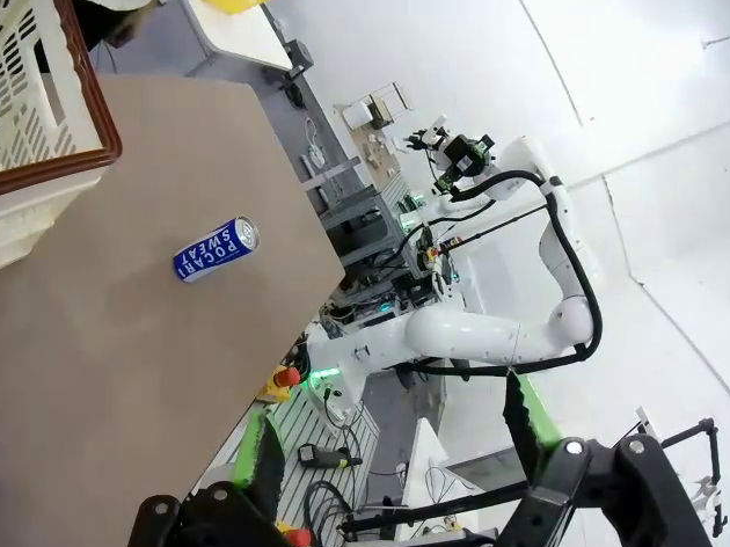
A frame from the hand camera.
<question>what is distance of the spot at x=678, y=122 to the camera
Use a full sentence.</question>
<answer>The distance between the lens and the spot at x=678, y=122 is 3.27 m.</answer>
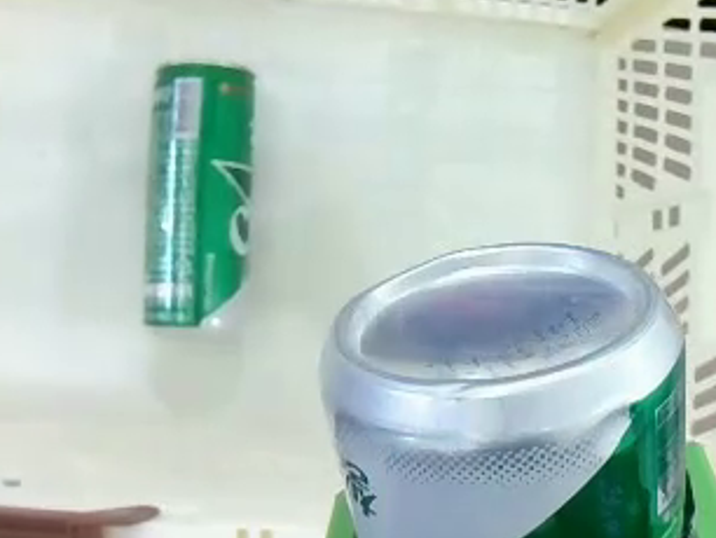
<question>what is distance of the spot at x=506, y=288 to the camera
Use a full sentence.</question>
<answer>The distance between the lens and the spot at x=506, y=288 is 0.12 m.</answer>
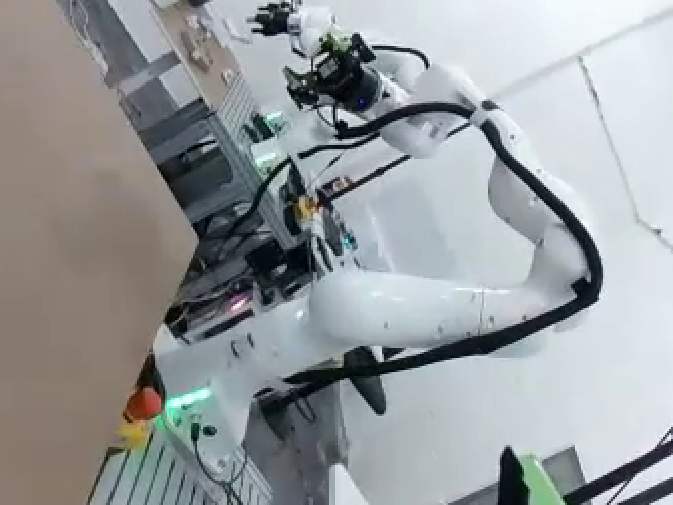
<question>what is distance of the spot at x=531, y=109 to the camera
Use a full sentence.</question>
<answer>The distance between the lens and the spot at x=531, y=109 is 4.53 m.</answer>
